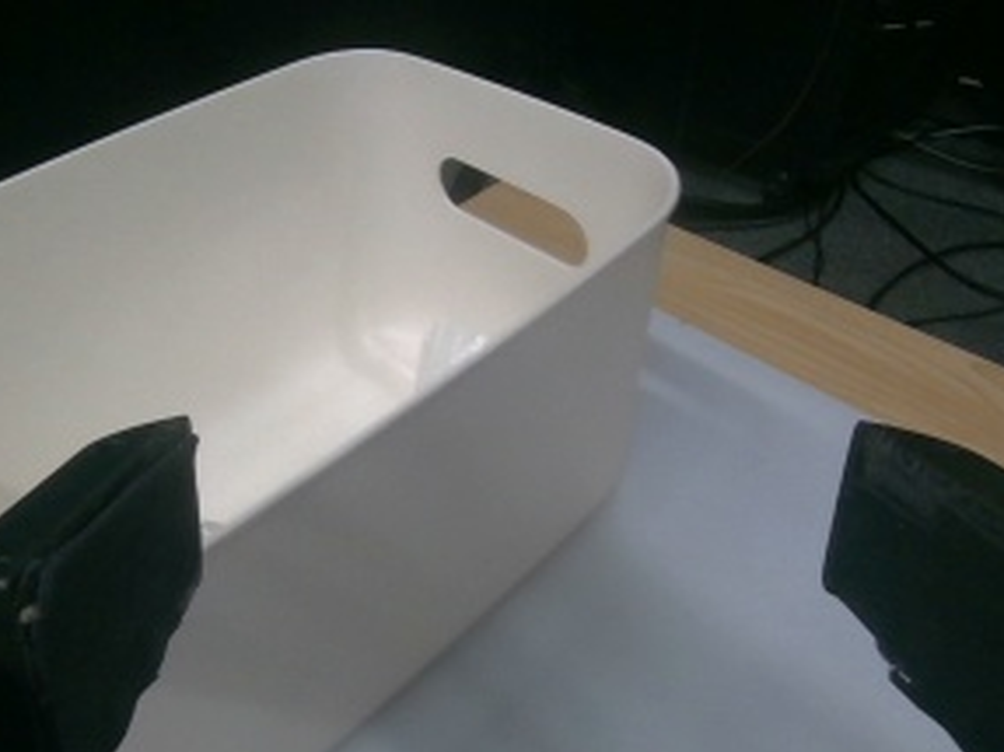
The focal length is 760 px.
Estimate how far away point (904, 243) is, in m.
1.450
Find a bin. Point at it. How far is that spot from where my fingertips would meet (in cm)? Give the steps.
Where the fingertips would meet: at (496, 463), depth ≈ 11.2 cm
Bin: at (274, 330), depth ≈ 37.4 cm
Forward = object depth - fingertip depth = 37.4 - 11.2 = 26.2 cm
Right of the fingertips ≈ -8.8 cm
Down from the fingertips ≈ -5.0 cm
Distance = √(forward² + right² + down²) = √(26.2² + (-8.8)² + (-5.0)²) = 28.1 cm
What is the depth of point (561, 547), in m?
0.314
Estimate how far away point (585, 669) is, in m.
0.278
